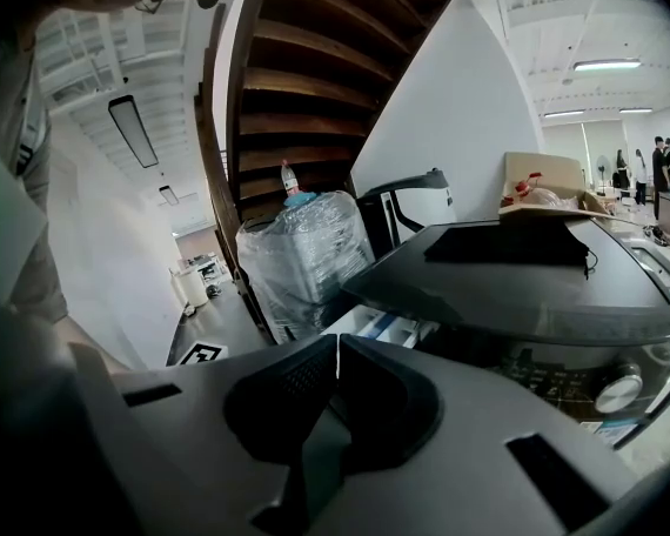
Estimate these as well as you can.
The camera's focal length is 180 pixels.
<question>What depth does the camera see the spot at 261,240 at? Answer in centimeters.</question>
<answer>~68.6 cm.</answer>
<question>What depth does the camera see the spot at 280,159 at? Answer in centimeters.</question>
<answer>~119.4 cm.</answer>
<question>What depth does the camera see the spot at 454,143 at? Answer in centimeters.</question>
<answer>~98.7 cm.</answer>
